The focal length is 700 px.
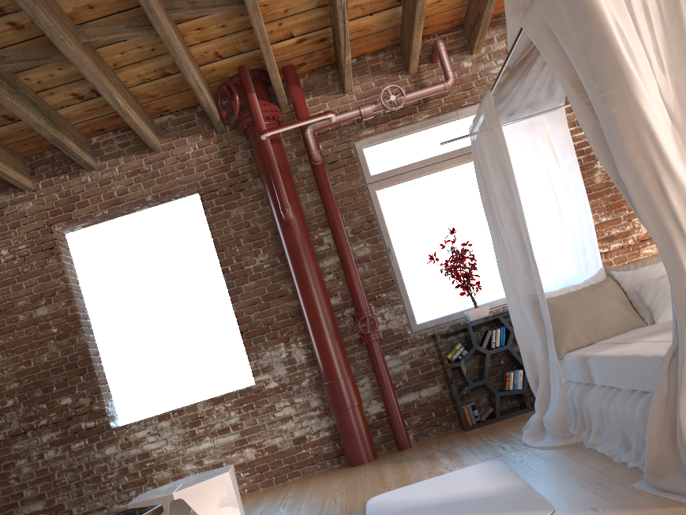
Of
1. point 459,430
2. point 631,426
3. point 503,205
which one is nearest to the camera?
point 631,426

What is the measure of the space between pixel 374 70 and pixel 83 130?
8.40 ft

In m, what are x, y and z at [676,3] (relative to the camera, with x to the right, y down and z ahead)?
(1.23, -0.93, 2.63)

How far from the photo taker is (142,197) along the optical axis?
621cm

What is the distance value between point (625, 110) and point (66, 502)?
5.40 m

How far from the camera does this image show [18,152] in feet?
20.2

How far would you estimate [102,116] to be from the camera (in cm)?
598

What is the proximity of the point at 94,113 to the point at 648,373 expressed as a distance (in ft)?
15.6

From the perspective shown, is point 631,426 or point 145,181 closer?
point 631,426

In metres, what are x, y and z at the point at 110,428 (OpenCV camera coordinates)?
(-2.00, 1.47, 5.94)

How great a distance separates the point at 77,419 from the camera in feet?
19.6

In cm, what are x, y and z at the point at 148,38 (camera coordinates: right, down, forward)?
(-138, -153, 510)

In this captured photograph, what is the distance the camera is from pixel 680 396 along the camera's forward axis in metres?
2.49

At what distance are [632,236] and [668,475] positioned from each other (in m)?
3.80

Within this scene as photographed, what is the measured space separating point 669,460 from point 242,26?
4176mm

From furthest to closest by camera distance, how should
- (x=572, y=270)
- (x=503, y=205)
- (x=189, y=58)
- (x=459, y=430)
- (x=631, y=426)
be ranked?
1. (x=459, y=430)
2. (x=189, y=58)
3. (x=572, y=270)
4. (x=503, y=205)
5. (x=631, y=426)

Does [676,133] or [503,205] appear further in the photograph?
[503,205]

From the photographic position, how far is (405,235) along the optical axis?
620cm

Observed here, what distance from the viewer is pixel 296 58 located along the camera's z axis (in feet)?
19.7

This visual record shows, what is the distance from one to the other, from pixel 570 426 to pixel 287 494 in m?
2.24

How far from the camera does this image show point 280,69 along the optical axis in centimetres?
612

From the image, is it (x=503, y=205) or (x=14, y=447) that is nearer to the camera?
(x=503, y=205)

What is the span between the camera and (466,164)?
627 centimetres
